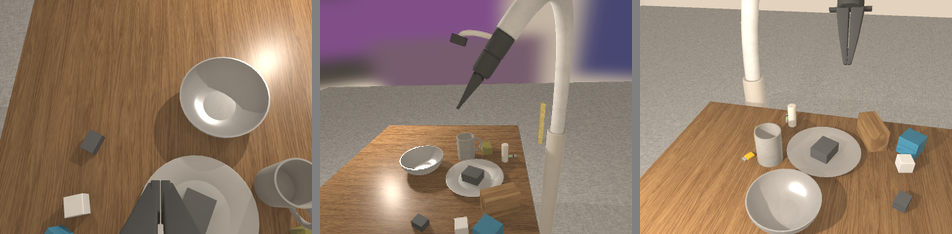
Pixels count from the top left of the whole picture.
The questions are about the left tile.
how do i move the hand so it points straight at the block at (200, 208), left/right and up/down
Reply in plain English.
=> Needs 6.9 centimeters right and 16.7 centimeters down to point at the block at (200, 208).
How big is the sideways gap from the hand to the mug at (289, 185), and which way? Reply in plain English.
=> 24.0 centimeters right, roughly.
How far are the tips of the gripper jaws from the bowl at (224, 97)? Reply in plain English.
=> It measures 37.8 centimeters.
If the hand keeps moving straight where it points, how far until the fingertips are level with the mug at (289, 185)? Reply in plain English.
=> Looks like 24.0 centimeters.
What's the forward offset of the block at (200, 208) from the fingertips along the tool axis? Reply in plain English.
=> The block at (200, 208): 19.9 centimeters.
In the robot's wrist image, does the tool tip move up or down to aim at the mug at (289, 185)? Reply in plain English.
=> I'd say down.
